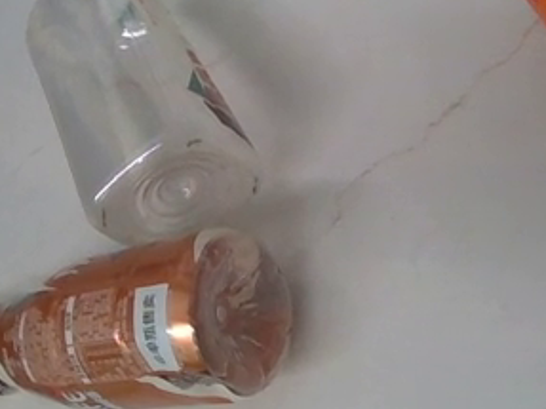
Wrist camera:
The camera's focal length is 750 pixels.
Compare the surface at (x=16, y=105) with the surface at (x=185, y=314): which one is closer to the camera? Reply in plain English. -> The surface at (x=16, y=105) and the surface at (x=185, y=314) differ in depth, and the closer of them is the surface at (x=185, y=314).
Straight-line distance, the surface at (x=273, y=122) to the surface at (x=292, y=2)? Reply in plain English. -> The estimated distance from the surface at (x=292, y=2) to the surface at (x=273, y=122) is 6.2 cm.
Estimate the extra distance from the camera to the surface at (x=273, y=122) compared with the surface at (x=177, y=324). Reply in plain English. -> Relative to the camera, the surface at (x=273, y=122) is deeper than the surface at (x=177, y=324) by 9.1 cm.
